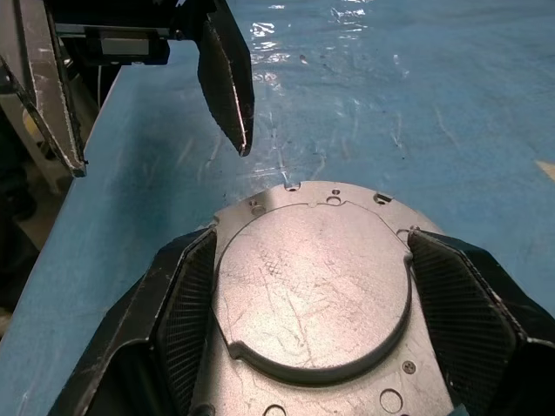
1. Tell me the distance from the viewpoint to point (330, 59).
It's roughly 12.1 in from the lens.
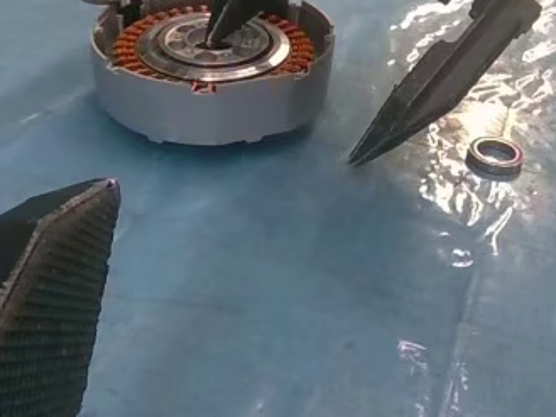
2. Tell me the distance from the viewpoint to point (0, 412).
It's roughly 2.6 in from the lens.
